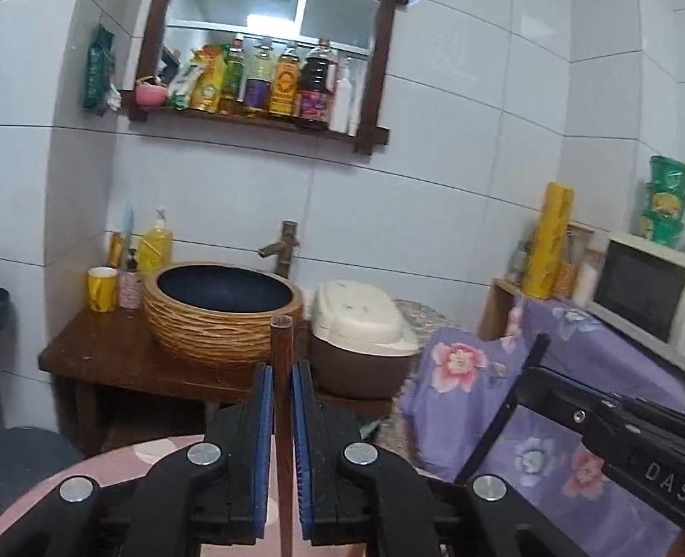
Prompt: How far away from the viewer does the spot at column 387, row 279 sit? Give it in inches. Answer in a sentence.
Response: The estimated depth of the spot at column 387, row 279 from the camera is 51.8 in.

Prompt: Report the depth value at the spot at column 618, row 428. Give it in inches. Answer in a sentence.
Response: Along the camera's viewing axis, the spot at column 618, row 428 is 4.6 in out.

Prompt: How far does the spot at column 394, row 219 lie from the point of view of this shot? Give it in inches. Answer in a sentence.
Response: The spot at column 394, row 219 is at a depth of 49.7 in.

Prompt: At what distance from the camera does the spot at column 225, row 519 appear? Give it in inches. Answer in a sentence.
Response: The depth at the spot at column 225, row 519 is 2.4 in.

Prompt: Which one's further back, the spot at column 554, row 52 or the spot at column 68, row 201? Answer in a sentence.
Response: Measured from the camera, the farther of the spot at column 554, row 52 and the spot at column 68, row 201 is the spot at column 554, row 52.

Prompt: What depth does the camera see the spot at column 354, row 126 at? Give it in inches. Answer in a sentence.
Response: From the viewpoint of this photo, the spot at column 354, row 126 is 43.6 in away.

